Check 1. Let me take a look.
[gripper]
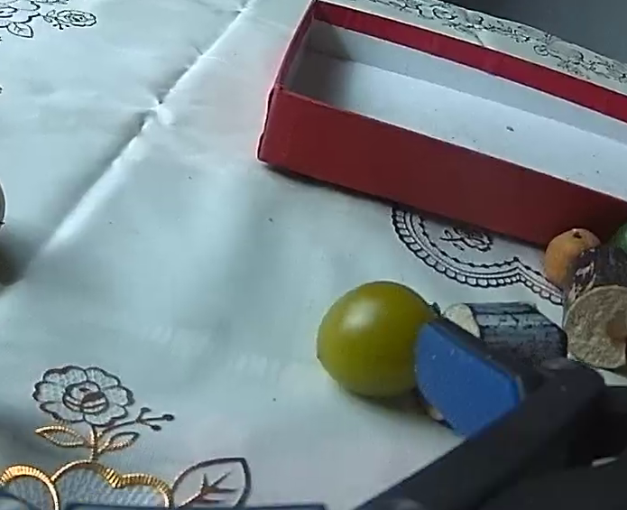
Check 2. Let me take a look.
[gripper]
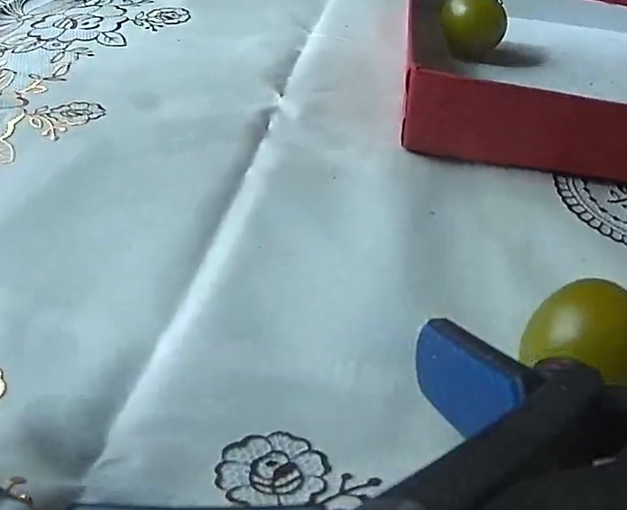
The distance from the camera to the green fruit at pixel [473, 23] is 0.304 m.
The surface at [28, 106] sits 0.272 m from the camera.
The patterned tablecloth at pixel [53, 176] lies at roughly 0.233 m from the camera.
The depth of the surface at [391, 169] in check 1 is 0.275 m.
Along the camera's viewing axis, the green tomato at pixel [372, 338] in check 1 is 0.180 m out.
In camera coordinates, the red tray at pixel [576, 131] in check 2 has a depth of 0.233 m.
